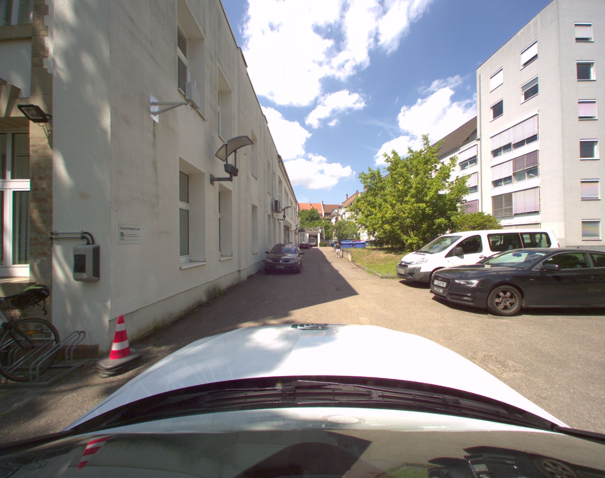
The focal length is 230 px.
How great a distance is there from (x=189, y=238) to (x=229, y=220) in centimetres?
220

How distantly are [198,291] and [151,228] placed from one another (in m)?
2.15

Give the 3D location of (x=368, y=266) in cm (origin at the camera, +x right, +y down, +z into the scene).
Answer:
(358, 163, 1310)

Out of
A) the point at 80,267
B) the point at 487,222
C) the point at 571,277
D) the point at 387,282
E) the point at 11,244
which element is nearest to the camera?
the point at 80,267

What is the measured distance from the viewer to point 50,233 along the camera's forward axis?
3.96m

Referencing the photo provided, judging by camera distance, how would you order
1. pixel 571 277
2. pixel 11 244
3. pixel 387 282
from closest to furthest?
1. pixel 11 244
2. pixel 571 277
3. pixel 387 282

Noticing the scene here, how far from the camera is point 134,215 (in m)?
3.46

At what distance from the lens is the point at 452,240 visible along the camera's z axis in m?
7.49

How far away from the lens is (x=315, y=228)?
7211 centimetres

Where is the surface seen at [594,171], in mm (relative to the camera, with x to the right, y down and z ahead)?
(22176, -5058, 17426)

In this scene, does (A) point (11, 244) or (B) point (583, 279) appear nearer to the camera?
(A) point (11, 244)

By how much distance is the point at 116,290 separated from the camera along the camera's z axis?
314 cm

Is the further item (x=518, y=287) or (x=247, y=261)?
(x=247, y=261)

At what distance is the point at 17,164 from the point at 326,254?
75.2 ft

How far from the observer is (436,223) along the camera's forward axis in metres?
13.8

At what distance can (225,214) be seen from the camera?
25.8 feet

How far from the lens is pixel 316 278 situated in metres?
9.49

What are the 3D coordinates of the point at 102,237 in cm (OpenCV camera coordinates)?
(-281, -1, 311)

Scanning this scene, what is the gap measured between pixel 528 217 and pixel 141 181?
27845mm

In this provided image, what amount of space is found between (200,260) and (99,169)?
10.3 ft

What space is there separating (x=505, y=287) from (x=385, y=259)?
10.1 m

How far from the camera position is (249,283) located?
27.5ft
